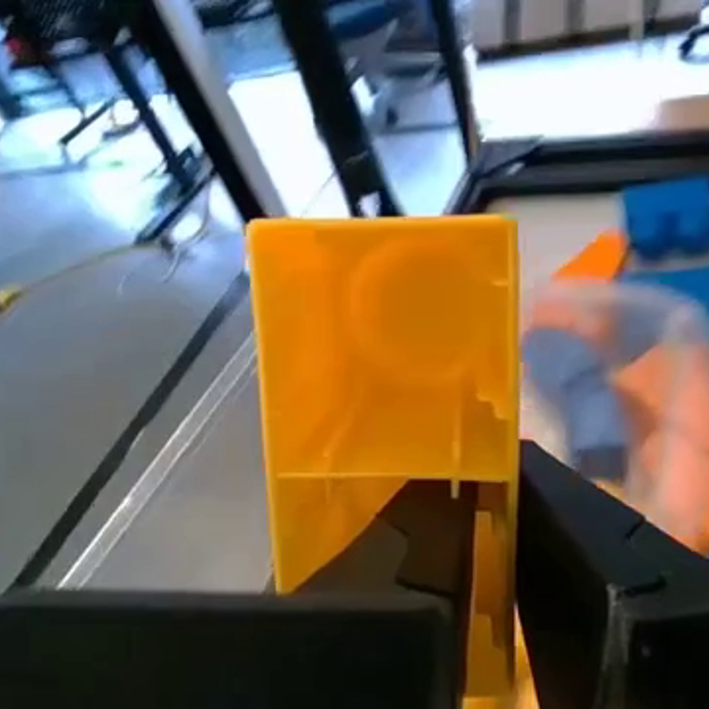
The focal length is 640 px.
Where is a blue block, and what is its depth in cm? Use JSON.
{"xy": [668, 205], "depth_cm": 46.1}
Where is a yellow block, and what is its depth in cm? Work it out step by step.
Position in the image: (383, 294)
Edge pixels: (264, 456), (516, 456)
Apparent size = 516 - 264 = 252 px
Physical size ≈ 3.3 cm
Distance = focal length * physical size / apparent size = 640 * 3.3 / 252 = 8.4 cm
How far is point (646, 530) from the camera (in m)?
0.071
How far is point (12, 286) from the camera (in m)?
2.663
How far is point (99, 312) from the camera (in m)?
2.322
